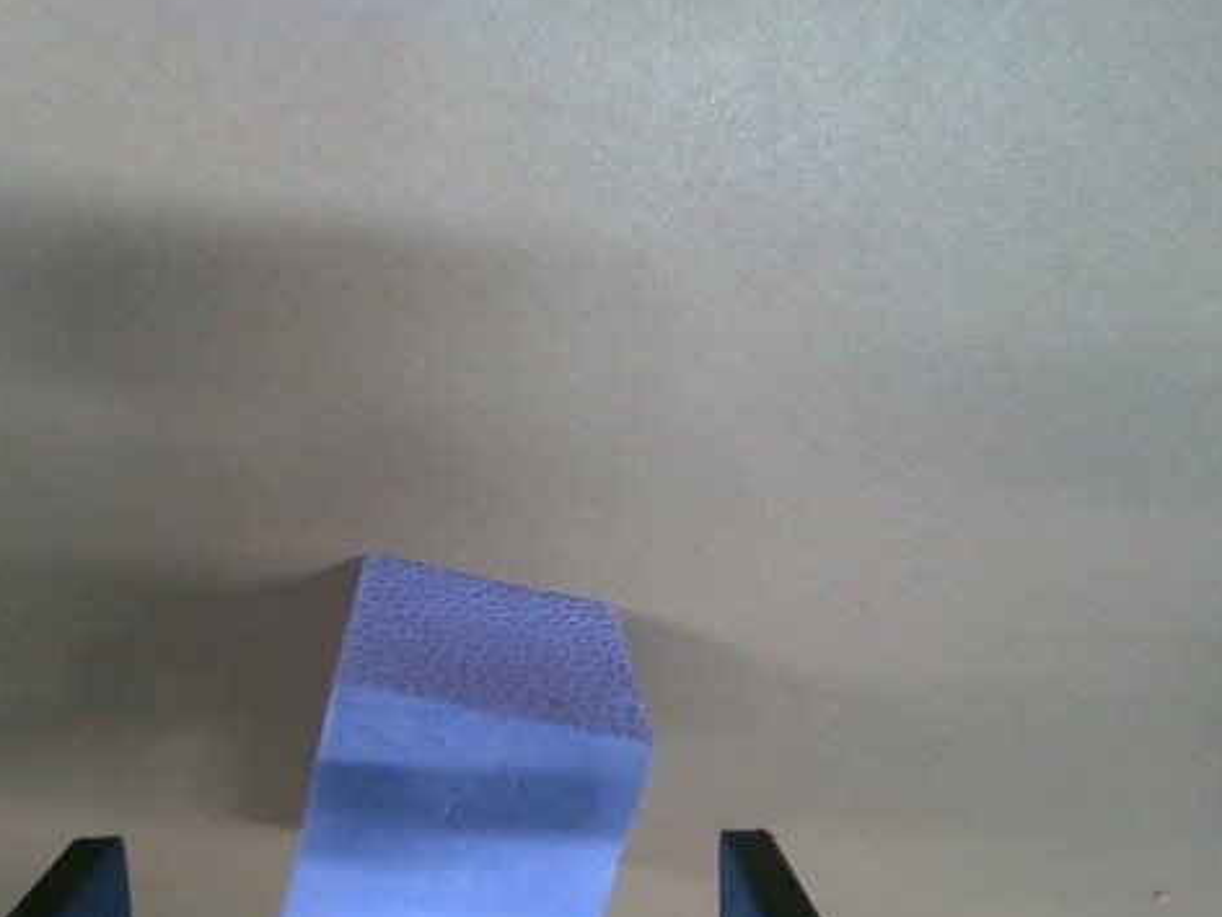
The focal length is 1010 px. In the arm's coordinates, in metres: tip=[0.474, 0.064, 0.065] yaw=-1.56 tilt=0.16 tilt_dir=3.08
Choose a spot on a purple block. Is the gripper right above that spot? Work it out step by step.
Purple block: at (475, 775)
Spot straight below the gripper: (431, 800)
Error right in the picture ~ 0.007 m
Error up in the picture ~ 0.005 m
Picture right, in the arm's axes = (cos(yaw), sin(yaw)) = (cos(-1.56), sin(-1.56)) = (0.011, -1.000)
Picture up, in the arm's axes = (-sin(yaw), cos(yaw)) = (1.000, 0.011)
Move = error right * picture right + error up * picture up = 0.007 * (0.011, -1.000) + 0.005 * (1.000, 0.011) = (0.005, -0.007) m
Goal = tip + move = (0.474, 0.064) + (0.005, -0.007) = (0.479, 0.057) m
Length of the move = sqrt(0.005**2 + (-0.007)**2) = 0.009 m
Lined up (within 0.02 m)? 0.009 < 0.02, so yes
